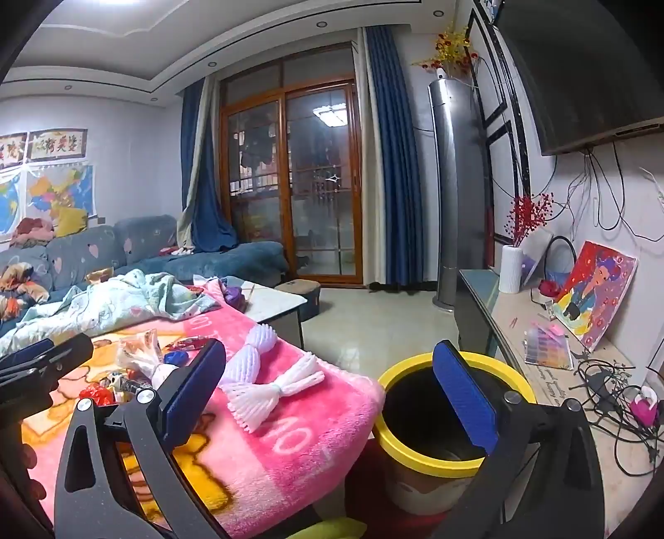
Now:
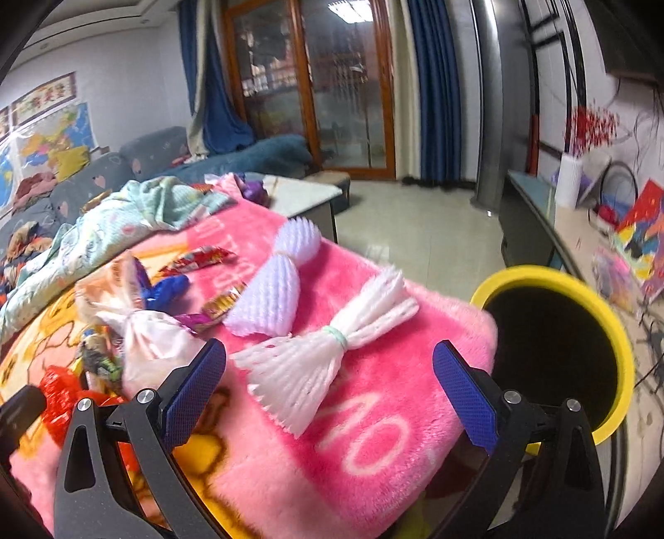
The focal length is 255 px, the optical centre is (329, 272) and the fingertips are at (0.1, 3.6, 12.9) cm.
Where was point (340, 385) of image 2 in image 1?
[277, 413]
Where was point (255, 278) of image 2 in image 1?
[233, 358]
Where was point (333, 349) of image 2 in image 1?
[273, 392]
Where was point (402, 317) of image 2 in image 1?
[314, 380]
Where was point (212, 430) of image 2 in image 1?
[202, 432]
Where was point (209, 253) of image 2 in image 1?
[203, 340]
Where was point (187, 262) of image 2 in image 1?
[187, 344]
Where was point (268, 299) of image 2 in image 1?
[241, 368]
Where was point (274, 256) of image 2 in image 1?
[245, 346]
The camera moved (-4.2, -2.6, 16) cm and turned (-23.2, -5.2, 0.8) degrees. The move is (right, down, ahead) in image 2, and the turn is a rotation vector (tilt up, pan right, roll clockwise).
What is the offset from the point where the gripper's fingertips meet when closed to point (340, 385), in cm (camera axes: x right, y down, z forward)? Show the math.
Same point in image 1: (277, 413)
Lens distortion: too large to triangulate
Depth by eye ≈ 16.0 cm
Right of the camera ≈ 0.7 cm
Down from the camera ≈ 7.7 cm
Offset = (right, down, depth) − fingertips = (0.7, 7.7, 16.0) − (0.1, 3.6, 12.9) = (0.6, 4.1, 3.1) cm
Between the fingers? no
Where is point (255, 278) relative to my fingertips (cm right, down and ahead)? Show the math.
Same point in image 1: (233, 358)
Lens distortion: too large to triangulate
Depth by eye ≈ 21.7 cm
Right of the camera ≈ -6.5 cm
Down from the camera ≈ 0.5 cm
Offset = (right, down, depth) − fingertips = (-6.5, 0.5, 21.7) − (0.1, 3.6, 12.9) = (-6.6, -3.1, 8.8) cm
Between the fingers? no
